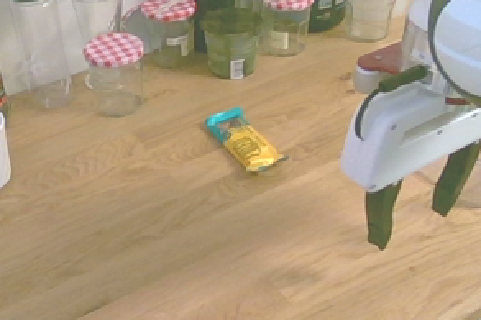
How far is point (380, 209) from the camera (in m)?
0.577
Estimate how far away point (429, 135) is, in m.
0.527
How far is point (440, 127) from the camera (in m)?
0.530
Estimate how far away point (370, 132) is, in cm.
49.9
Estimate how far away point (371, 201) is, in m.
0.582
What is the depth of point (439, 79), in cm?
49.5
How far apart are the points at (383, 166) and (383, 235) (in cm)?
10.7
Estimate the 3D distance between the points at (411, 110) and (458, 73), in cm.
12.0
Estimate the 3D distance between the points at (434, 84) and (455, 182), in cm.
16.0
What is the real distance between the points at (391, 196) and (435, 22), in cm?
20.9
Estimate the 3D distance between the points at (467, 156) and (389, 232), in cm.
10.1
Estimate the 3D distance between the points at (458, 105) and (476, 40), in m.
0.169
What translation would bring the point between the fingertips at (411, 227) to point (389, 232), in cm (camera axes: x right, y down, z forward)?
-3.6, -0.1, -4.1
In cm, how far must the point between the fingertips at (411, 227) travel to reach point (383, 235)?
5.5
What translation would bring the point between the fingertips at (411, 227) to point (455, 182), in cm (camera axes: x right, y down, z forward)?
3.7, -4.4, -1.4
